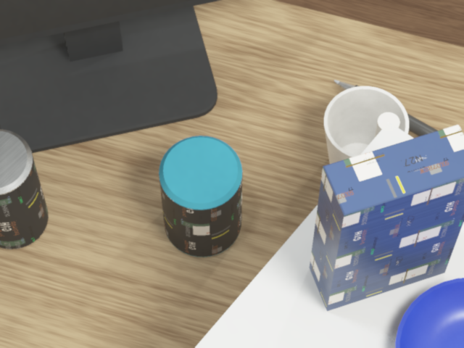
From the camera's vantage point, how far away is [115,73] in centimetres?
131.0

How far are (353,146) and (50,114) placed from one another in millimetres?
302

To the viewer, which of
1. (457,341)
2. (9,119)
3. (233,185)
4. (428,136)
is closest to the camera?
(428,136)

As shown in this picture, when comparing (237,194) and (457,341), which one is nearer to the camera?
(457,341)

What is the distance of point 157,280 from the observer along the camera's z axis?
3.989ft

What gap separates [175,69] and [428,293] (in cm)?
45.8

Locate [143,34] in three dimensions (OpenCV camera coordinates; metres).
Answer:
(-0.091, -0.143, 1.332)

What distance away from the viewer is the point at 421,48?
1336mm

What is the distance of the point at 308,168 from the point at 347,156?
9.5 centimetres

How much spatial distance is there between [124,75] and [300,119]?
18.3 centimetres

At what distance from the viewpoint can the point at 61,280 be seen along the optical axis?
1216mm

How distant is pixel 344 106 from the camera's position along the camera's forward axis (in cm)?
122.5

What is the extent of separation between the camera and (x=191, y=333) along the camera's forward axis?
3.909ft

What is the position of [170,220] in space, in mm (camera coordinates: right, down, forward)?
(-56, 42, 1183)

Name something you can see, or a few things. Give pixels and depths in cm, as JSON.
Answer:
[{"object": "can", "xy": [201, 195], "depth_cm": 113.4}]

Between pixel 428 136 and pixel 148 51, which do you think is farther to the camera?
pixel 148 51

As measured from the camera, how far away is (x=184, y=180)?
1141mm

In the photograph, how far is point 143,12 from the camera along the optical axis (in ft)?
4.123
